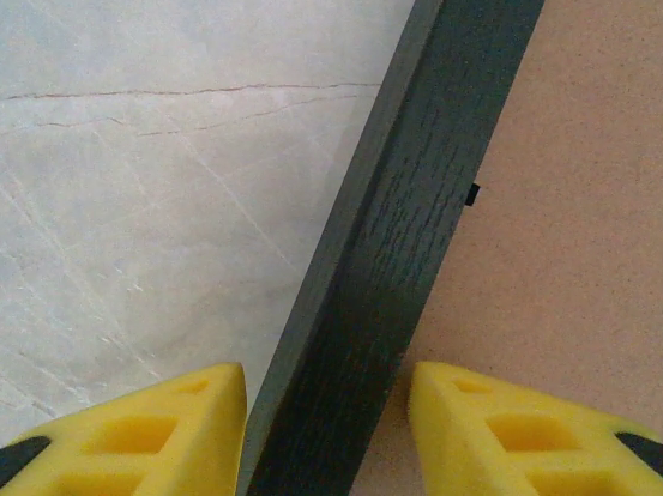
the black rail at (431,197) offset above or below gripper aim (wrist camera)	3.8 cm up
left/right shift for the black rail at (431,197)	1.8 cm to the right
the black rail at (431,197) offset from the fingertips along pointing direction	0.8 cm
